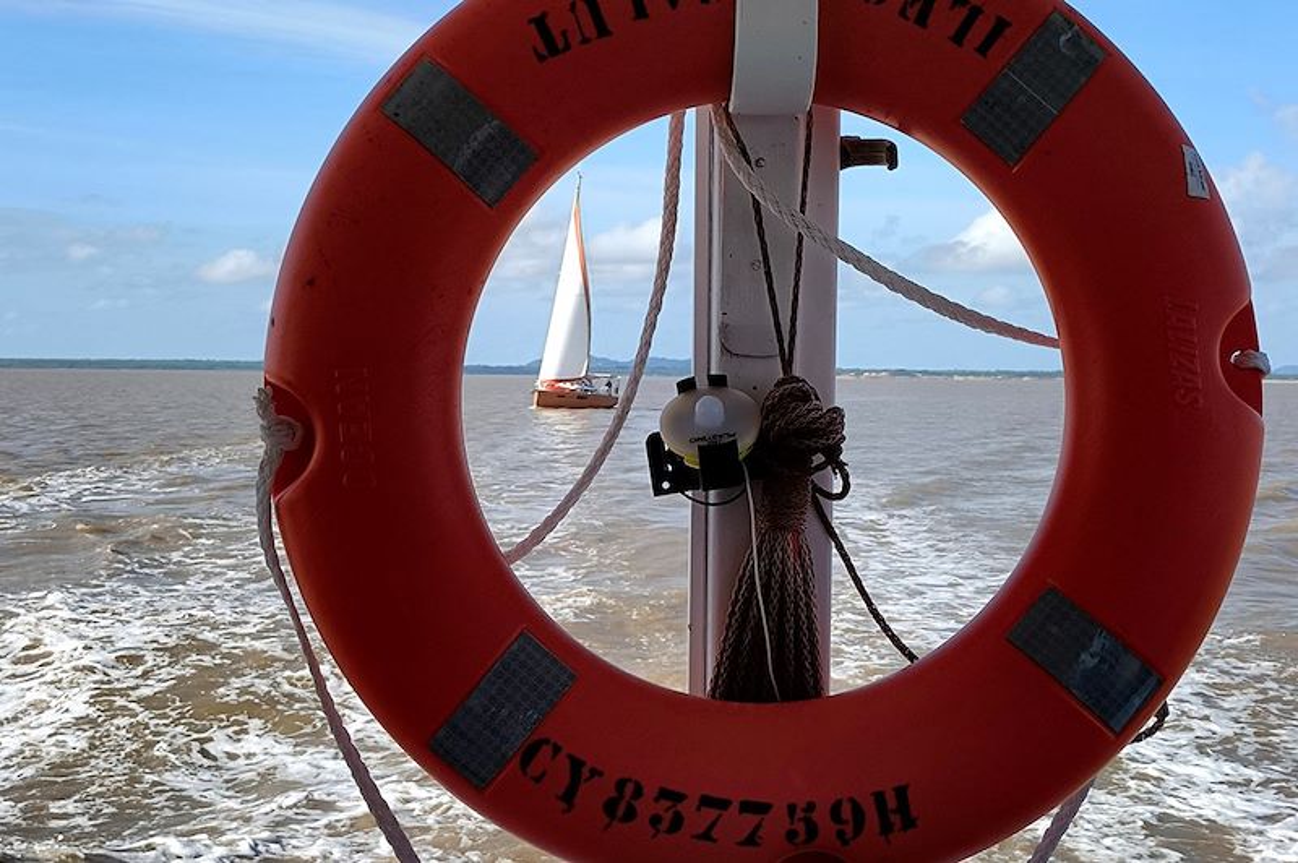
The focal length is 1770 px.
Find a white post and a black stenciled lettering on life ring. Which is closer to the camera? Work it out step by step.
White post: at (753, 336), depth: about 143.2 cm
Black stenciled lettering on life ring: at (713, 808), depth: about 124.1 cm
Comparison: 124.1 < 143.2
Closer to the camera: black stenciled lettering on life ring
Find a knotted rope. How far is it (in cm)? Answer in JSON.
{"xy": [782, 555], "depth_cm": 139.2}
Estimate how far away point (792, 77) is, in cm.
128.3
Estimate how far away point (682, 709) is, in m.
1.276
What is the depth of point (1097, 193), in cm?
127.2
